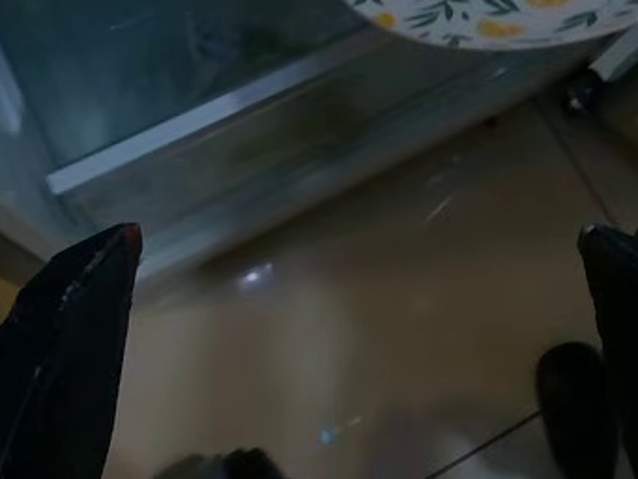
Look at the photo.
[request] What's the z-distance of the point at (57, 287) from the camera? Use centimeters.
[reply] 8.5 cm
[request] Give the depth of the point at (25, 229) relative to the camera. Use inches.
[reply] 10.8 in
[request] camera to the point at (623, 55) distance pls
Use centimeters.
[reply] 51.5 cm
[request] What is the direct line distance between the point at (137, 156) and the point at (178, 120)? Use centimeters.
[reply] 2.3 cm
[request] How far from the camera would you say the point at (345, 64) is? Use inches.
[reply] 13.0 in
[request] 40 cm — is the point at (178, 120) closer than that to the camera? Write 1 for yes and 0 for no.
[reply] 1
